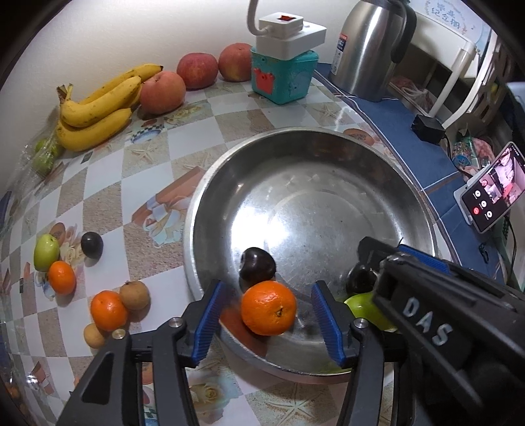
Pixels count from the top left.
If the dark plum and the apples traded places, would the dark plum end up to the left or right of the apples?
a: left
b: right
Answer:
b: right
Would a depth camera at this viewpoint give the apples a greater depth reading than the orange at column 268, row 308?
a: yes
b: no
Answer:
a: yes
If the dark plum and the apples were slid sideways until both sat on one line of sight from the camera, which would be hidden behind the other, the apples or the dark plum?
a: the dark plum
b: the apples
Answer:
b: the apples
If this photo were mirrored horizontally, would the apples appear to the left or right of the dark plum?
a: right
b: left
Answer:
b: left
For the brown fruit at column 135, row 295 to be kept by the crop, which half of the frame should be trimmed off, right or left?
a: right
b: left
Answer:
a: right
